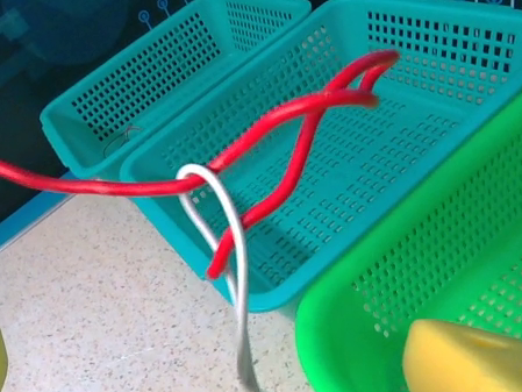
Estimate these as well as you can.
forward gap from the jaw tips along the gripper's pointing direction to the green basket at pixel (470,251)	220 millimetres.
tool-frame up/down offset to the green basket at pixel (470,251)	Down 136 millimetres.
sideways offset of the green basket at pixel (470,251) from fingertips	Right 209 millimetres.
